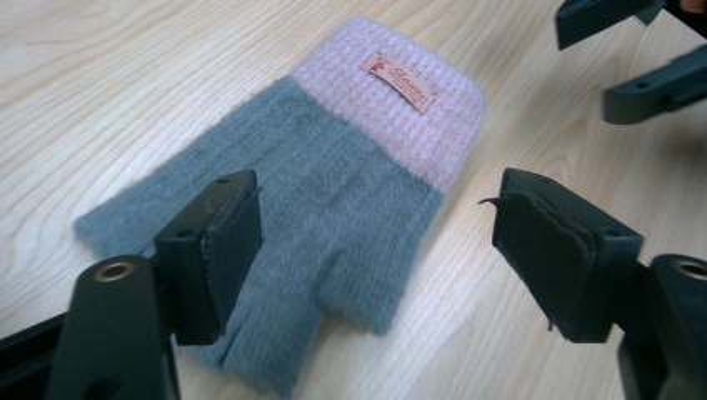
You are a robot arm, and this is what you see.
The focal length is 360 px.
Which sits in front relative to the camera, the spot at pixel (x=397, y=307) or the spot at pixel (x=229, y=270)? spot at pixel (x=229, y=270)
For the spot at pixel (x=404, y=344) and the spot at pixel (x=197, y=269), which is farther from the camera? spot at pixel (x=404, y=344)
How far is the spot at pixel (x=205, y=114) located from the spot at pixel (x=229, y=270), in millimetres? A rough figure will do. 114
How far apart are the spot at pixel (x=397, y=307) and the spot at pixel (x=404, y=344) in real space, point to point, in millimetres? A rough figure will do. 18
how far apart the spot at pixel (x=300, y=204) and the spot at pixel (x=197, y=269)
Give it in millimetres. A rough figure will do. 80
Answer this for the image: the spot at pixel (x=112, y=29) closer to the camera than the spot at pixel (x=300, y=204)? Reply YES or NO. NO.
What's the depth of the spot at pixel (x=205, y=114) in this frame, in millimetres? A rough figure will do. 171
